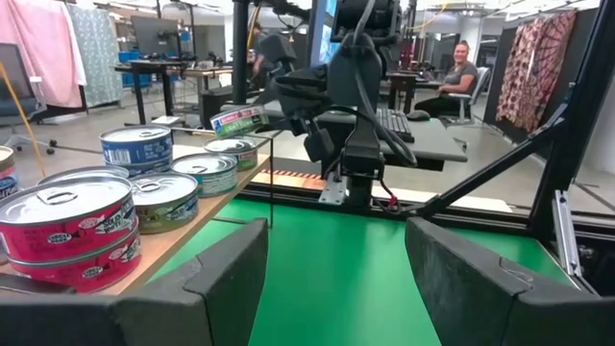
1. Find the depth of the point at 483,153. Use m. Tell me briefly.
Seen from the camera, the point at 483,153 lies at a depth of 3.319 metres.
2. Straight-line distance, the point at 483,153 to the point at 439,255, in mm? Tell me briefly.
The straight-line distance between the point at 483,153 and the point at 439,255 is 3725 millimetres.
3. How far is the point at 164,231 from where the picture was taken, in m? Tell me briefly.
Seen from the camera, the point at 164,231 lies at a depth of 0.306 metres.
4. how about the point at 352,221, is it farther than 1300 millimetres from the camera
no
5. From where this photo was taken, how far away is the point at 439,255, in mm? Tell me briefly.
The point at 439,255 appears at a camera distance of 83 millimetres.
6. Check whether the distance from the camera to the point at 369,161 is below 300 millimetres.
no
